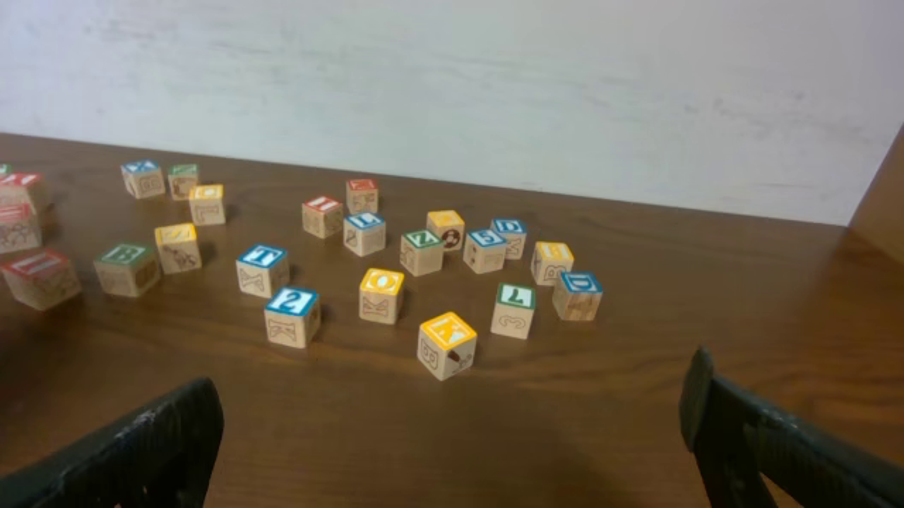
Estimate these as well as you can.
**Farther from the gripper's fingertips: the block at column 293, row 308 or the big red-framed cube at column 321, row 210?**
The big red-framed cube

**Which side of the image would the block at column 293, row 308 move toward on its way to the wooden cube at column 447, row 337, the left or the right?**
Right

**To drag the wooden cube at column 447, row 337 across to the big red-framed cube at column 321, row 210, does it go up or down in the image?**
Up

